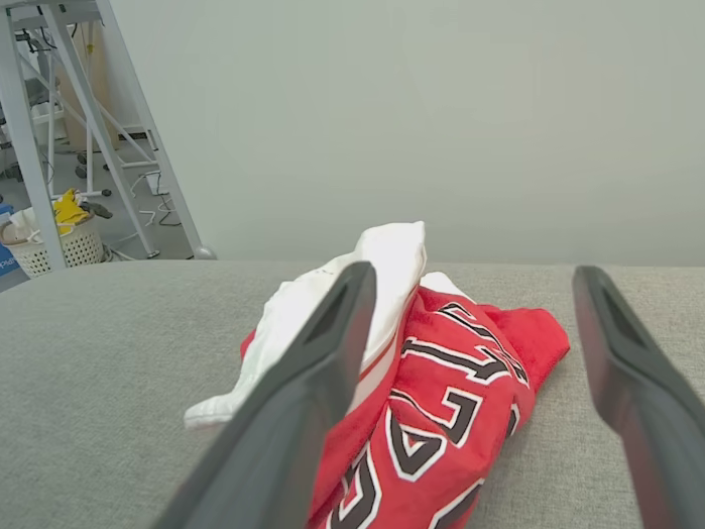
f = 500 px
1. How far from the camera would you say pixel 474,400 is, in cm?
22.7
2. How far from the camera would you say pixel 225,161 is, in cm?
82.0
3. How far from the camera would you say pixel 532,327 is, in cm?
29.4
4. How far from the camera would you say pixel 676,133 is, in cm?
48.7
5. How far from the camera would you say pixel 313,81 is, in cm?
67.3
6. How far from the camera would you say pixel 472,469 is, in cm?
20.2
